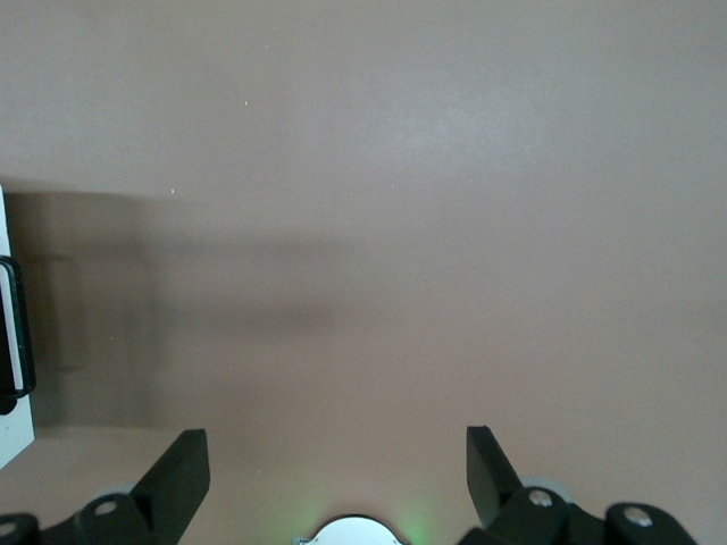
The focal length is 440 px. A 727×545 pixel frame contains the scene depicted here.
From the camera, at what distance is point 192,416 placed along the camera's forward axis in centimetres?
67.5

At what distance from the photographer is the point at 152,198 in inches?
23.64

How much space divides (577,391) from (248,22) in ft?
2.251

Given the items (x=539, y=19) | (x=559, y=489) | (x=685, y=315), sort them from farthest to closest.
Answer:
(x=559, y=489), (x=685, y=315), (x=539, y=19)

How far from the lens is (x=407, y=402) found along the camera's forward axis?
66.4 centimetres

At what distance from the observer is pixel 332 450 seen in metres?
0.685

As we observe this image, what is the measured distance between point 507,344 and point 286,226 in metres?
0.359

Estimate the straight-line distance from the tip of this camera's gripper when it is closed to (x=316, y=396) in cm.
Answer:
52.0

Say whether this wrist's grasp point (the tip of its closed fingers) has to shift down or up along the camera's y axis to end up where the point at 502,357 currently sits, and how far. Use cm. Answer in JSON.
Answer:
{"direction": "down", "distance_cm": 6.2}

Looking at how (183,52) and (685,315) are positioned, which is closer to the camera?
(183,52)

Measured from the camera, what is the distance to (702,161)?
577 mm

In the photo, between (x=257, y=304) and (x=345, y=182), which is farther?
(x=257, y=304)

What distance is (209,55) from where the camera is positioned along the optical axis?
21.96 inches

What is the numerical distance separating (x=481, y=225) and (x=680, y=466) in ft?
1.649

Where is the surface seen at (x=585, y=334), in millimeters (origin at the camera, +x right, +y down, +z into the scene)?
(318, 87, 634)

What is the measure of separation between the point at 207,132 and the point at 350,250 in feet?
0.808

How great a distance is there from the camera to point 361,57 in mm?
555

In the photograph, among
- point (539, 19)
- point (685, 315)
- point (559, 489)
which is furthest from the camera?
point (559, 489)

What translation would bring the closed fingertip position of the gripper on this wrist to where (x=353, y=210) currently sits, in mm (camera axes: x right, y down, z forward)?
(-6, -146, 436)

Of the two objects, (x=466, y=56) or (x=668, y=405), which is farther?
(x=668, y=405)

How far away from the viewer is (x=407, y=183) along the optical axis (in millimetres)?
590

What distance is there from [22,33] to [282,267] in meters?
0.439

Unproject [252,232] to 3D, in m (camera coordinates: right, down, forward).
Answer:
(-0.158, -0.058, 0.610)

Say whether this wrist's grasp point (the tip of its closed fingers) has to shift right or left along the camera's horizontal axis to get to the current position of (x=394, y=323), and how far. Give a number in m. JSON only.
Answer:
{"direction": "right", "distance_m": 0.052}

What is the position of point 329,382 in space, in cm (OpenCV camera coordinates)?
(-5.5, 16.2, 65.9)

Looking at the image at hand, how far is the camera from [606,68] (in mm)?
554

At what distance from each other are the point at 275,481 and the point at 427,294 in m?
0.390
